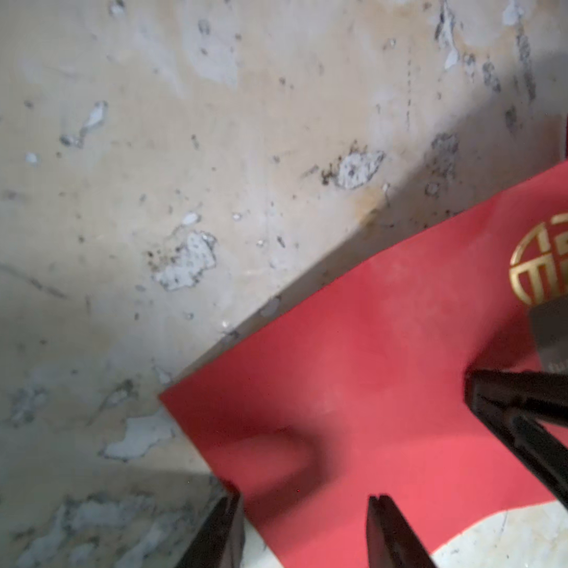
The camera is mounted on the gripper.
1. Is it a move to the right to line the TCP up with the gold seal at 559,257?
yep
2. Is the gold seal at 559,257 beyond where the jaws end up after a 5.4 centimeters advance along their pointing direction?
nope
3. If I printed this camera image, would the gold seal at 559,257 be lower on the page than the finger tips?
nope
